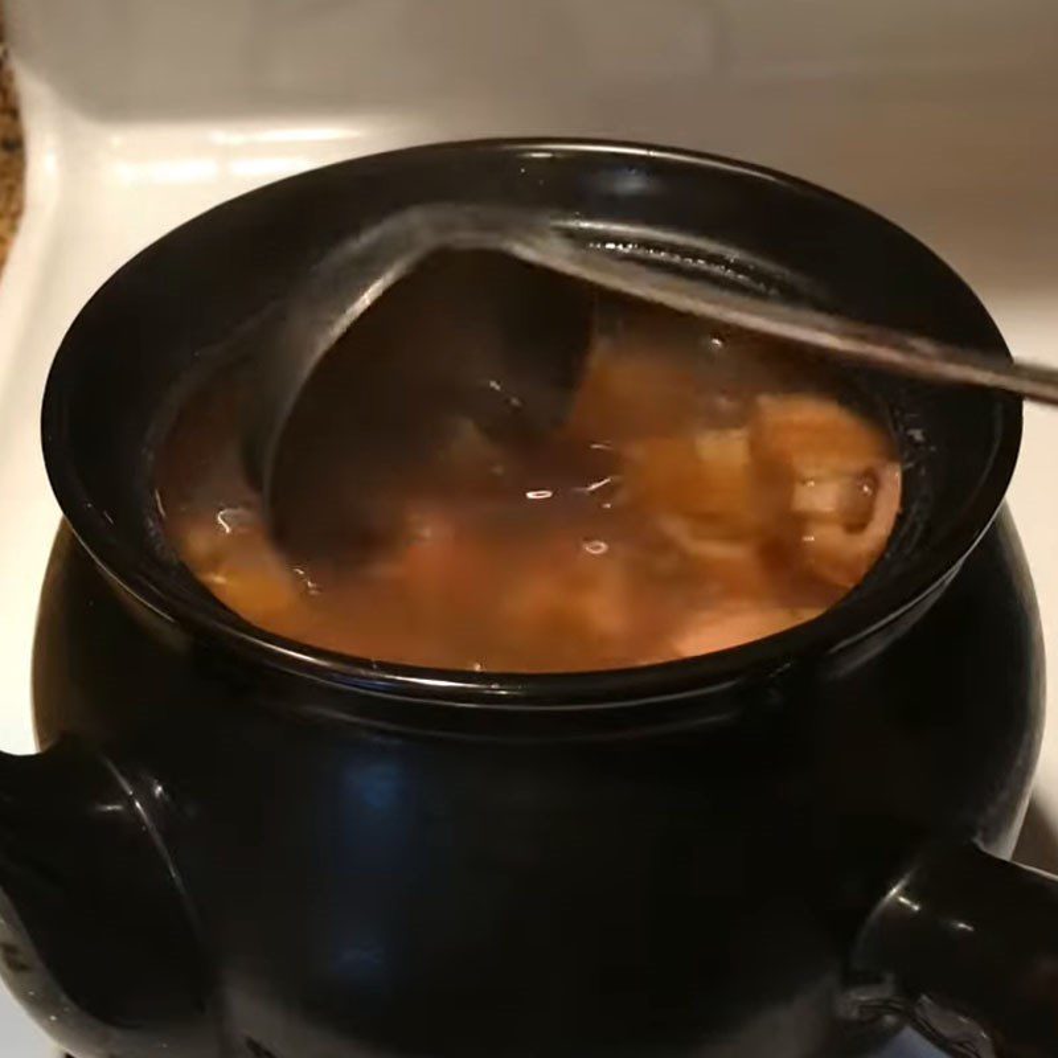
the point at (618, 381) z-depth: 66.4 centimeters
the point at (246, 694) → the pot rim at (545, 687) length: 6.4 centimeters
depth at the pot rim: 50.8 centimeters
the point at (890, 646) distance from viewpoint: 55.1 centimeters
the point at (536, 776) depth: 52.3 centimeters
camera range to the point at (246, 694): 53.6 centimeters
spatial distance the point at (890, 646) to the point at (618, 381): 13.7 centimeters
